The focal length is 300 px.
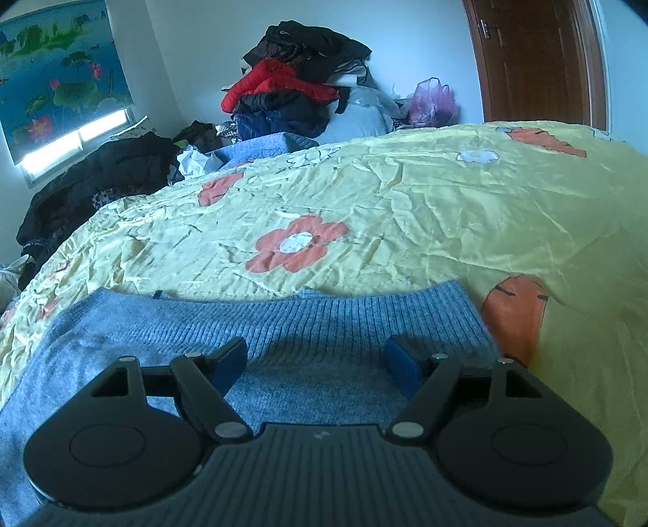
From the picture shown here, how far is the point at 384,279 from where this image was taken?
0.21 meters

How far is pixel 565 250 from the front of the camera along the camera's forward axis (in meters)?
0.17

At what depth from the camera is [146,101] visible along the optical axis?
6.870ft

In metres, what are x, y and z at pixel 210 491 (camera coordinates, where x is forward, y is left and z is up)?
(0.039, 0.019, -0.037)

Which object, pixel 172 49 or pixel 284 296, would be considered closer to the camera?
pixel 284 296

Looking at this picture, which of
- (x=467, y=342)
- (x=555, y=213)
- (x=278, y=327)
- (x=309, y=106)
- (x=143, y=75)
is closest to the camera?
(x=467, y=342)

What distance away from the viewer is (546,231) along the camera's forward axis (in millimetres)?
191

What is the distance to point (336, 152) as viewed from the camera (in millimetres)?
511

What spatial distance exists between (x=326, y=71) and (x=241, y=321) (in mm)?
1824

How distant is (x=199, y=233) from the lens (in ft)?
1.26

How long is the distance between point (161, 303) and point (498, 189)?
1.115 feet

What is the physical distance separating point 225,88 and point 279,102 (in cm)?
71.8

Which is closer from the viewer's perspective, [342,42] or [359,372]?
[359,372]

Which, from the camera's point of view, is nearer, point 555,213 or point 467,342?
point 467,342

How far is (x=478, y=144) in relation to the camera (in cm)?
38.8

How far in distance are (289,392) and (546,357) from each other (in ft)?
0.42

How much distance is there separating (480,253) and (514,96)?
213.1 cm

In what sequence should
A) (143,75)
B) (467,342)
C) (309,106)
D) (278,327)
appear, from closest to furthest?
(467,342) < (278,327) < (309,106) < (143,75)

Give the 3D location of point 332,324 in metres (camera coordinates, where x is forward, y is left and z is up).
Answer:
(0.154, -0.006, -0.028)

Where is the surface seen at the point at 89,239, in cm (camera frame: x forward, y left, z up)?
(54.0, 52.8, 7.3)

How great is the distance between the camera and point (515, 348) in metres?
0.13

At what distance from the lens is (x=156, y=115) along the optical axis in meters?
2.23

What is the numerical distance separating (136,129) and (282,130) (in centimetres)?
137.1
